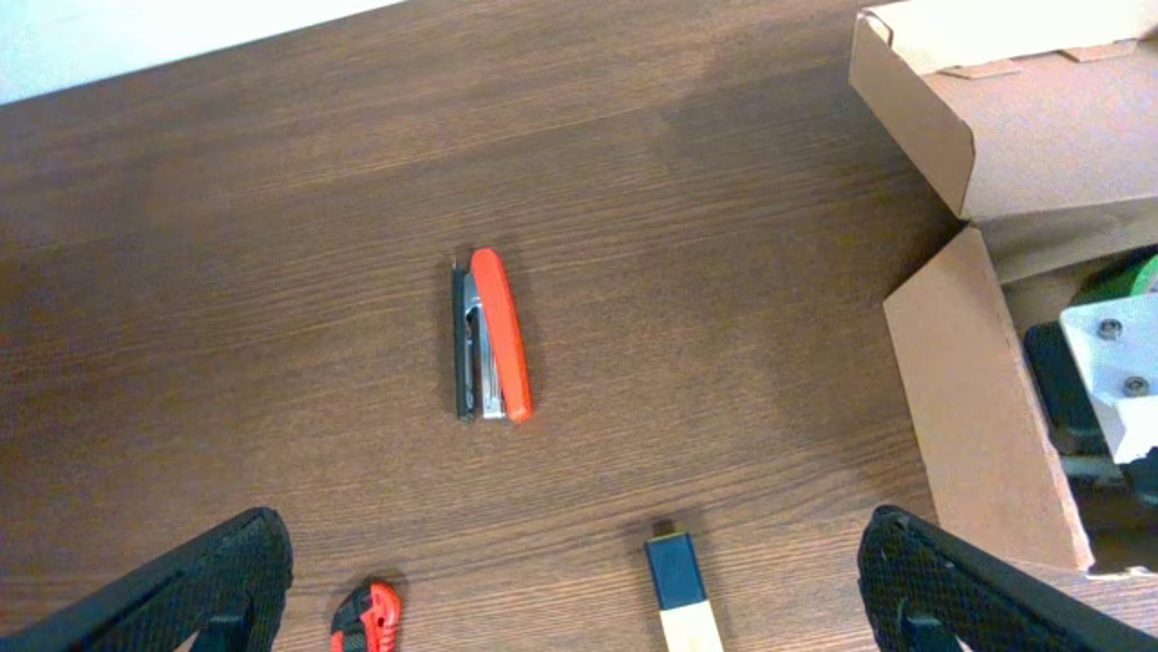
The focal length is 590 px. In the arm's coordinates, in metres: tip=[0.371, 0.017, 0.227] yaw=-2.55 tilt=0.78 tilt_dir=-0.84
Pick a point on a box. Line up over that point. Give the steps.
Box: pixel (1006, 87)
Going straight down, the gripper lands at: (638, 524)
Error right in the image ≈ 0.187 m
Error up in the image ≈ 0.201 m
Image right, in the arm's axes = (cos(yaw), sin(yaw)) = (cos(-2.55), sin(-2.55)) = (-0.830, -0.558)
Image up, in the arm's axes = (-sin(yaw), cos(yaw)) = (0.558, -0.830)
Move = error right · image right + error up · image up = 0.187 · (-0.830, -0.558) + 0.201 · (0.558, -0.830) = (-0.043, -0.271) m
Goal = tip + move = (0.371, 0.017) + (-0.043, -0.271) = (0.328, -0.254) m
Length of the move = √((-0.043)² + (-0.271)²) = 0.274 m
Lined up before the move (within 0.02 m)? 0.274 ≥ 0.02, so no
